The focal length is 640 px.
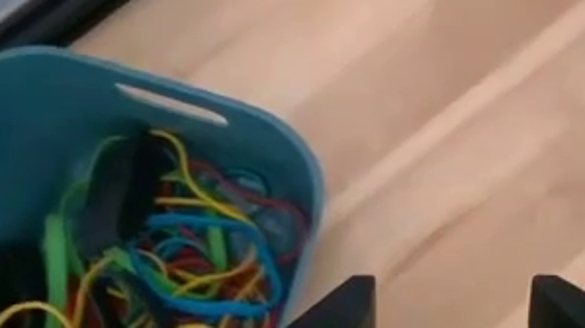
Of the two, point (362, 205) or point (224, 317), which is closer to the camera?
point (224, 317)

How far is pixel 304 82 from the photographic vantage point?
31.5cm

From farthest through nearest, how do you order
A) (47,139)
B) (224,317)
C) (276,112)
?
(276,112) > (47,139) > (224,317)

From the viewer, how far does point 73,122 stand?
29.3 cm

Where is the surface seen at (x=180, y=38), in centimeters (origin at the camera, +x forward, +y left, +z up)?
(32.9, 5.4, 6.2)

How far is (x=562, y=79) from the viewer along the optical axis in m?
0.30

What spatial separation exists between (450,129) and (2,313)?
214mm

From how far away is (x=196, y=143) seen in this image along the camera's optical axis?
0.29m

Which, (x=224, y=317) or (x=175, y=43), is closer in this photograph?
(x=224, y=317)

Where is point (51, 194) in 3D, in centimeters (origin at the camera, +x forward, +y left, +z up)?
(30.7, 10.9, -1.4)

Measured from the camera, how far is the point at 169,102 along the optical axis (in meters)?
0.31

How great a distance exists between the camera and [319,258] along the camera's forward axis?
11.65 inches

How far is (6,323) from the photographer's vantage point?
0.28 m

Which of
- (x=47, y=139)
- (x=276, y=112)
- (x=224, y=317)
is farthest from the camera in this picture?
(x=276, y=112)

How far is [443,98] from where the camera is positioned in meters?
0.30

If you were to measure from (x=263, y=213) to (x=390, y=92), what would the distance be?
3.34 inches

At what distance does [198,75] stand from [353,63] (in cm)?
7.6

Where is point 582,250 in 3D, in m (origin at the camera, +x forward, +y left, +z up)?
(0.280, -0.135, -0.041)

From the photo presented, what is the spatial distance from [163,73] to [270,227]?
95 millimetres

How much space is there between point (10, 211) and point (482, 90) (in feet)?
0.72

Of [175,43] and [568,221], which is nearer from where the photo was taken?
[568,221]

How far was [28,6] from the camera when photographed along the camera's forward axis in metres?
0.32

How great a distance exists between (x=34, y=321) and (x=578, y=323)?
0.808 ft
